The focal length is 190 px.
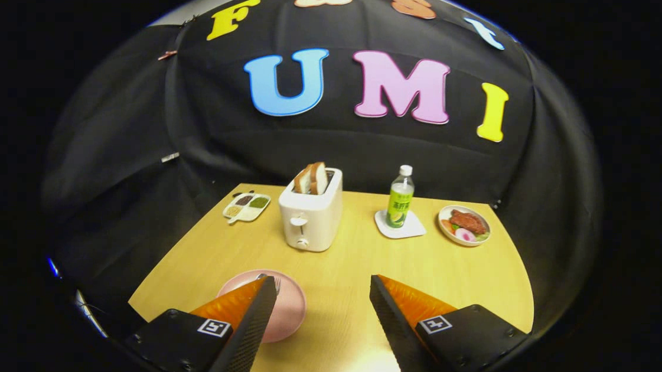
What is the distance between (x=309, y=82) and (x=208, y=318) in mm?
773

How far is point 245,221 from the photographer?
0.622 m

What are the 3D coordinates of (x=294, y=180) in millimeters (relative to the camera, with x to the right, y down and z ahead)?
(-96, -18, 502)

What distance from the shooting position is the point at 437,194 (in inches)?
30.48

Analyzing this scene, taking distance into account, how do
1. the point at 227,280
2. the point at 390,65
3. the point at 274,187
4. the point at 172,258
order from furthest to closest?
the point at 274,187, the point at 390,65, the point at 172,258, the point at 227,280

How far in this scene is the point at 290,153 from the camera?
2.654 ft

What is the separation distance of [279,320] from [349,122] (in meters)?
0.730

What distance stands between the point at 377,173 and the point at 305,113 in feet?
1.315

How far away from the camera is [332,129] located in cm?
72.0

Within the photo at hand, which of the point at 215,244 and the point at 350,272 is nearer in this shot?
the point at 350,272

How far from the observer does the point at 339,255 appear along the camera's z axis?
18.41 inches

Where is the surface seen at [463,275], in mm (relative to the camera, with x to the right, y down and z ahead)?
(335, 242, 348)

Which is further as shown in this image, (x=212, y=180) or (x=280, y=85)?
(x=212, y=180)

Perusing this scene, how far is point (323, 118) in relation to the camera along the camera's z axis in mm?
703

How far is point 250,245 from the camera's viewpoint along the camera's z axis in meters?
0.506

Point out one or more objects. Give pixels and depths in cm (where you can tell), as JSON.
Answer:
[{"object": "fork", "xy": [277, 286]}, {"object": "small divided dish", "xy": [247, 207], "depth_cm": 68.8}, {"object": "white toaster", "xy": [310, 217], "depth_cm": 42.4}, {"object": "green bottle", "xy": [400, 204], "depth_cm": 48.8}, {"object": "pink plate", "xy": [290, 309], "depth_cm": 30.9}, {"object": "wooden table", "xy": [355, 261], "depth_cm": 44.4}]

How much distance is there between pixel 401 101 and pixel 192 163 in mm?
1080

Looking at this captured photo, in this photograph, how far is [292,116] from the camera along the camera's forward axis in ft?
2.354
